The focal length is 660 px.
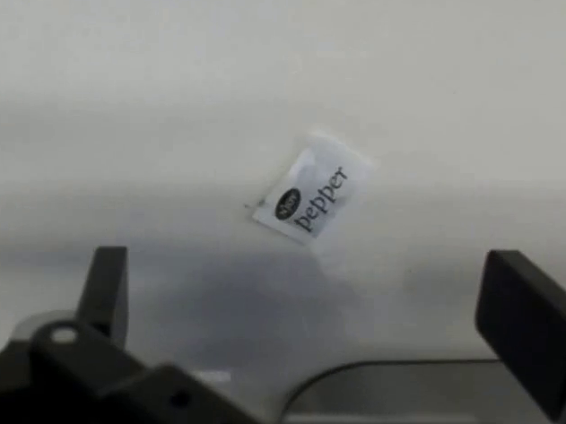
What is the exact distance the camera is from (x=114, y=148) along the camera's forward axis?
204 millimetres

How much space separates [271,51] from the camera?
0.657 ft

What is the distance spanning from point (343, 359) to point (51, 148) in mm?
148

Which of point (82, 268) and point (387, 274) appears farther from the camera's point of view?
point (387, 274)

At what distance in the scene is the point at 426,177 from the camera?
23.9cm

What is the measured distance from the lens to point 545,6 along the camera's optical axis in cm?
21.5

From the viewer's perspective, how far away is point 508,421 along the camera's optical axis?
0.289 m

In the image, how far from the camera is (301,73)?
0.678 ft

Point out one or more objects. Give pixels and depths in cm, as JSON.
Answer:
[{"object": "white sachet", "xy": [317, 189], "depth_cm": 23.0}]

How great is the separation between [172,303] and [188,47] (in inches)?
3.85

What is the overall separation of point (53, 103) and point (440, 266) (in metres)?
0.155

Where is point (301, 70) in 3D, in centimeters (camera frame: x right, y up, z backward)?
(0.5, 4.4, -20.6)

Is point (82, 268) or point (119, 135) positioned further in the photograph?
point (82, 268)

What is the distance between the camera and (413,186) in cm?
23.9

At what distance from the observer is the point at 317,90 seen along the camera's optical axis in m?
0.211

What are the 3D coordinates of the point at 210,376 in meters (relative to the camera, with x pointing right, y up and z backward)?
(-0.030, -0.067, -0.266)

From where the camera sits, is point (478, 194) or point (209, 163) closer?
point (209, 163)

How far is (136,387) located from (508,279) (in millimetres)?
96
